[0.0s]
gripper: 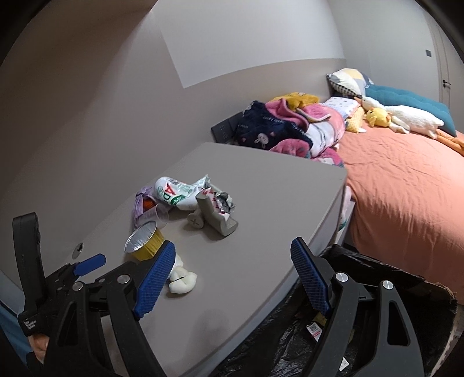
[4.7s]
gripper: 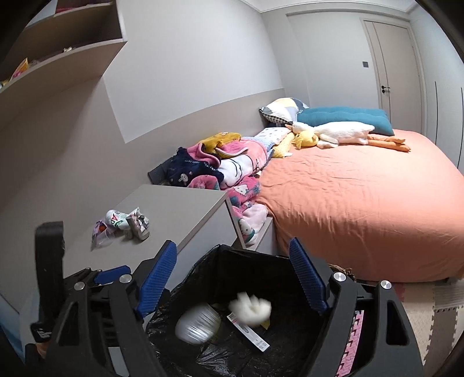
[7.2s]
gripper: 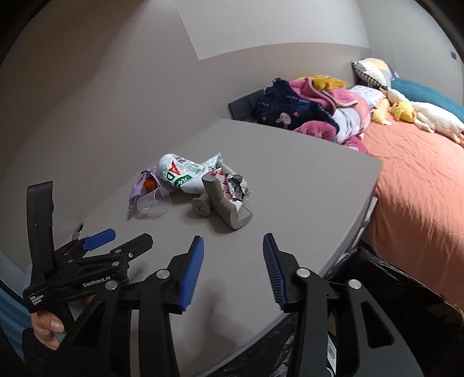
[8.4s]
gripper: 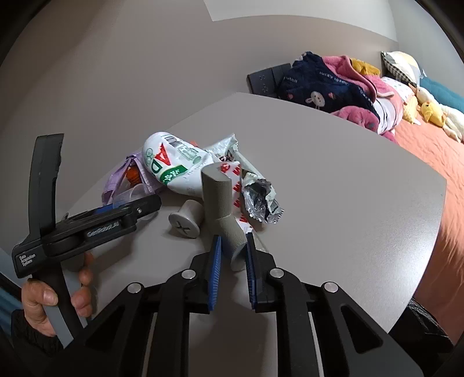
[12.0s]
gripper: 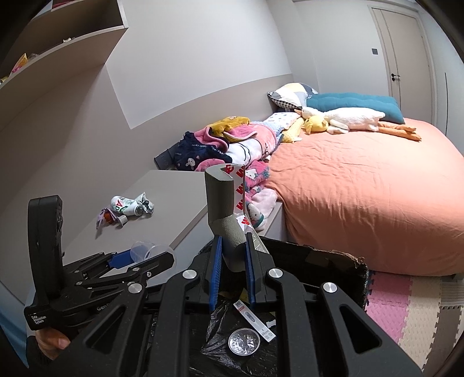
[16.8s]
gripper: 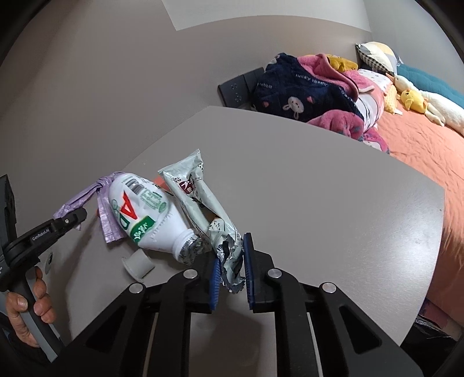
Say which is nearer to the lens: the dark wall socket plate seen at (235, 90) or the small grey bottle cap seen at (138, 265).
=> Measured from the camera, the closer of the dark wall socket plate seen at (235, 90) and the small grey bottle cap seen at (138, 265) is the small grey bottle cap.
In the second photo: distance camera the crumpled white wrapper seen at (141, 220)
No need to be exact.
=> The camera depth at the crumpled white wrapper seen at (141, 220) is 0.45 metres.
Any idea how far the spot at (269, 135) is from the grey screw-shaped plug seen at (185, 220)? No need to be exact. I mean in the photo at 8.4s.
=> The estimated distance from the grey screw-shaped plug seen at (185, 220) to the spot at (269, 135) is 0.17 metres.
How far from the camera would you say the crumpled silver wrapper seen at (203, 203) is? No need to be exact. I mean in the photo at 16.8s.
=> The estimated depth of the crumpled silver wrapper seen at (203, 203) from the camera is 0.15 metres.
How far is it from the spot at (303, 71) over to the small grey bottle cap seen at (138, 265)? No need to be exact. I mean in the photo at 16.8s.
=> Straight-line distance, the spot at (303, 71) to the small grey bottle cap seen at (138, 265): 0.50 metres.
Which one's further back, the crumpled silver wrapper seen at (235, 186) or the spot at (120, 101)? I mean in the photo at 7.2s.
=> As for the crumpled silver wrapper seen at (235, 186) and the spot at (120, 101), the farther away is the spot at (120, 101).
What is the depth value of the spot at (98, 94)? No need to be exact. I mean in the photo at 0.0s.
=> Relative to the camera, the spot at (98, 94) sits at a depth of 0.33 metres.
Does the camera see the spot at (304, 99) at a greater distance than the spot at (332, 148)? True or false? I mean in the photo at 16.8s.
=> True
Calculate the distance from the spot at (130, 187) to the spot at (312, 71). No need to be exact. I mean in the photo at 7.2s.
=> The actual distance between the spot at (130, 187) and the spot at (312, 71) is close to 1.01 metres.
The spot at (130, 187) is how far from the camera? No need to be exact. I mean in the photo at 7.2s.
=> The photo places the spot at (130, 187) at a depth of 0.43 metres.
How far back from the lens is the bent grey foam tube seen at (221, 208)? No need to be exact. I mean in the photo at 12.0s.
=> The bent grey foam tube seen at (221, 208) has a depth from the camera of 0.13 metres.
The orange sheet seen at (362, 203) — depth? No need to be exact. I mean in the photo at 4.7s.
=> The orange sheet seen at (362, 203) is at a depth of 0.69 metres.
